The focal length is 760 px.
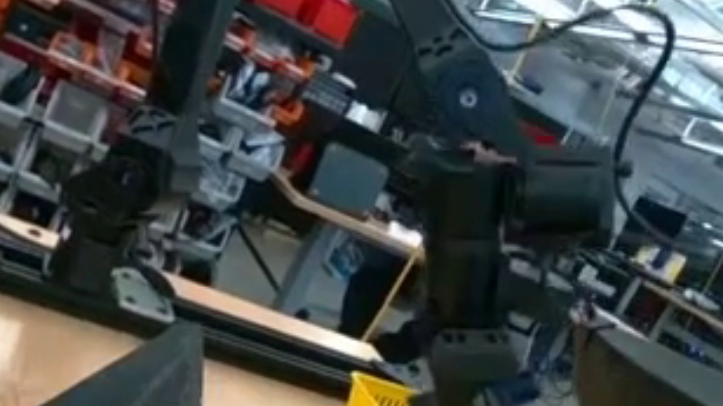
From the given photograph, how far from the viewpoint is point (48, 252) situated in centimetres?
64.6

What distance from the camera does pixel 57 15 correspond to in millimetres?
2284

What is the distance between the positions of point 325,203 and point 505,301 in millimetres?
1808

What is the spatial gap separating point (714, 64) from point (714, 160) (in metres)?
0.617

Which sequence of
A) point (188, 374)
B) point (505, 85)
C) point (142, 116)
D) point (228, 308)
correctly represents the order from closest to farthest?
point (188, 374) < point (505, 85) < point (142, 116) < point (228, 308)

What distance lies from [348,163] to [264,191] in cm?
30.3

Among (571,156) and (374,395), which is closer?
(571,156)

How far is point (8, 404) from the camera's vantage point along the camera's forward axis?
1.475ft

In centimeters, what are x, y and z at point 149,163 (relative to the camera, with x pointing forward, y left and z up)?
(58.6, 16.8, 3.1)

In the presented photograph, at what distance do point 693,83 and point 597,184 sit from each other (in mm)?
5052

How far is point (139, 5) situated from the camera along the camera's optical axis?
89.07 inches

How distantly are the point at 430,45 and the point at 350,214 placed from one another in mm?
1865

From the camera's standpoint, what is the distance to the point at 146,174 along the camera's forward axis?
58.4 cm

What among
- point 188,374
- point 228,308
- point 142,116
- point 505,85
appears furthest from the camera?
point 228,308

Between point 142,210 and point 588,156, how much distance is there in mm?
340

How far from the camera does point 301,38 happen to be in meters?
2.322

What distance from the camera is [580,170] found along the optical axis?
538 mm

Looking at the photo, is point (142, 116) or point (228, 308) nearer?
point (142, 116)

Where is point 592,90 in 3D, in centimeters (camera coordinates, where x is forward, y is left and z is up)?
(492.1, -145.9, 71.4)

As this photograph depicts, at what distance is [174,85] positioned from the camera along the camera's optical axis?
23.32 inches

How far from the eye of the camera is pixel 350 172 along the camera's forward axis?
2.370 metres

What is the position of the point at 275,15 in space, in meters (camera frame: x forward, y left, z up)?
(2.259, 0.260, 0.560)

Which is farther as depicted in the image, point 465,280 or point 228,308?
point 228,308
